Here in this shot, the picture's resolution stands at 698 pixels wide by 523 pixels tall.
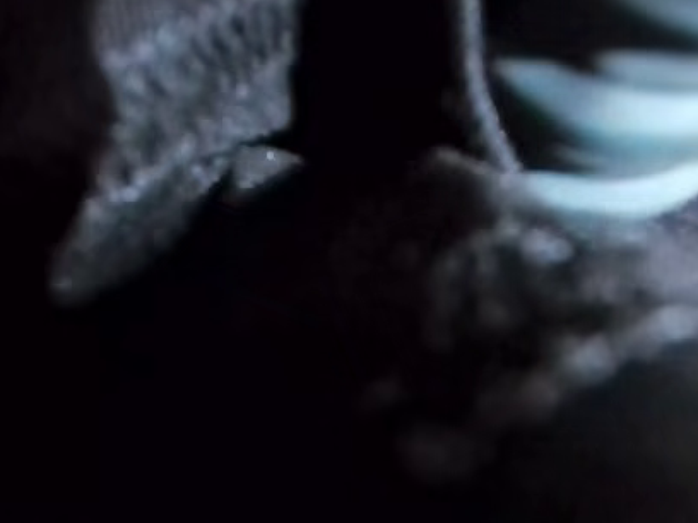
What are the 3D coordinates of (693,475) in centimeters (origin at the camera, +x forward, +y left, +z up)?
(7.1, -4.5, -2.8)

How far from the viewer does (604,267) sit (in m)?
0.088

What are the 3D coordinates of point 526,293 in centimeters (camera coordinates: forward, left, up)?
(8.7, -2.9, -0.5)

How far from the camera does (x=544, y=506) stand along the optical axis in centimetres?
7.8

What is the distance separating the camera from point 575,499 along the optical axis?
76 millimetres

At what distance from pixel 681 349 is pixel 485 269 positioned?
31mm

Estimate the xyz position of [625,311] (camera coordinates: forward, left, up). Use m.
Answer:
(0.087, -0.044, -0.008)

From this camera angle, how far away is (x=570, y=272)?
88 mm

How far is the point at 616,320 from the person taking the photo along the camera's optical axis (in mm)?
84

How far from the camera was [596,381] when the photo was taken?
3.26 inches

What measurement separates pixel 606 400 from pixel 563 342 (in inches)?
0.41

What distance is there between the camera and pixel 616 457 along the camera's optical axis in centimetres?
7.6

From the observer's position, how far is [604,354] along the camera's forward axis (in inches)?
3.29

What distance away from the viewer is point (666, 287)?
0.087m
